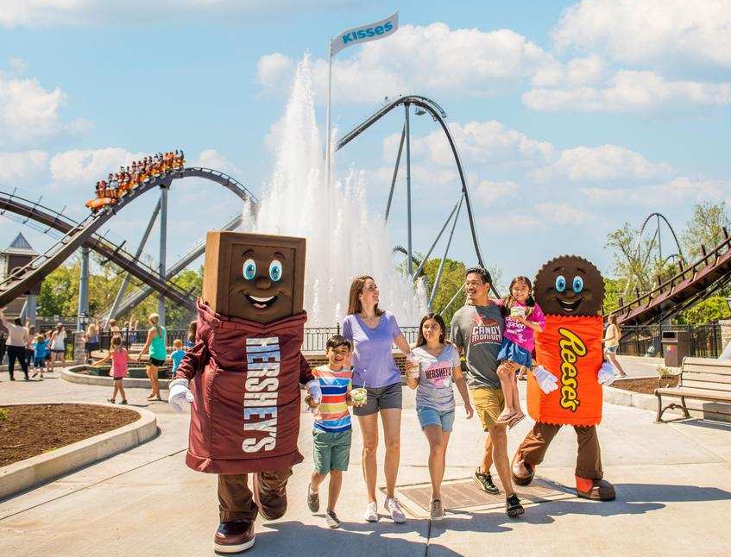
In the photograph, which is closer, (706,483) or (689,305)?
(706,483)

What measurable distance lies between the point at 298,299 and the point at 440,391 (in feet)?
4.24

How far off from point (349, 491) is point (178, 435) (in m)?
3.58

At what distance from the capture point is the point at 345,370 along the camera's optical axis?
15.7 feet

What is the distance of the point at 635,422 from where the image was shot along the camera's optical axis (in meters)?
8.88

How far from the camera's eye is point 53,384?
48.3 feet

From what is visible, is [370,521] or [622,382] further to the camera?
[622,382]

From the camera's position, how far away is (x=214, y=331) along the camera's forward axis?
4278mm

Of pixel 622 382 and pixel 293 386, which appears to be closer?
pixel 293 386

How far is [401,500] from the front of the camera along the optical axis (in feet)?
17.2

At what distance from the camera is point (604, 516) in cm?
472

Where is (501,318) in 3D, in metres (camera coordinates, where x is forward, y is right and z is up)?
(5.32, 1.09, -0.32)

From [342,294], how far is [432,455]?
53.7 ft

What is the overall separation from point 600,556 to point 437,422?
4.64ft

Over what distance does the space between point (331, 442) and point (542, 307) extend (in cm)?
215

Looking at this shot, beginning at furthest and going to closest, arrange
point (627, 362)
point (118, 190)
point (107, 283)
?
point (107, 283)
point (118, 190)
point (627, 362)

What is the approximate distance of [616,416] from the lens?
9.34 metres

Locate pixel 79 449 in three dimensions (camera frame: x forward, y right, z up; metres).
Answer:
(6.51, -2.79, -1.67)

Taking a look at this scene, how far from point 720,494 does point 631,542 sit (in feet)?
5.22

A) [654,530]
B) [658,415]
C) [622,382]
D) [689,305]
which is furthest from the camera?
[689,305]

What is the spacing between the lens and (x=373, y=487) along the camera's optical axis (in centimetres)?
478

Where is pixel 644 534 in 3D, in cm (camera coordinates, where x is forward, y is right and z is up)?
(432, 180, -166)

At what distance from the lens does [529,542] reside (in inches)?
165
